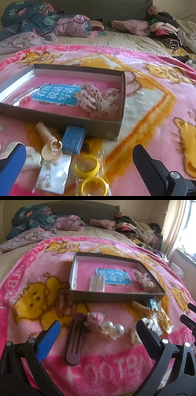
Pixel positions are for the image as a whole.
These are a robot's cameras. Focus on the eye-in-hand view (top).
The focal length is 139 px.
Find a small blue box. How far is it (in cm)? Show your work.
Location: (73, 139)
Edges: (62, 137), (82, 143)
Size in pixels = √((82 - 62)² + (143 - 137)²) = 21 px
Physical size ≈ 3.3 cm
Distance from the camera = focal length · physical size / size in pixels = 139 · 3.3 / 21 = 21.8 cm
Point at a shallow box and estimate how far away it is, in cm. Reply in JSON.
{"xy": [55, 118], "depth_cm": 23.0}
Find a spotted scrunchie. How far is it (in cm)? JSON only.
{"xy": [98, 100], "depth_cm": 27.1}
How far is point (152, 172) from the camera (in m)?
0.074
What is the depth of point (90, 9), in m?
1.669
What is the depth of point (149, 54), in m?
0.693
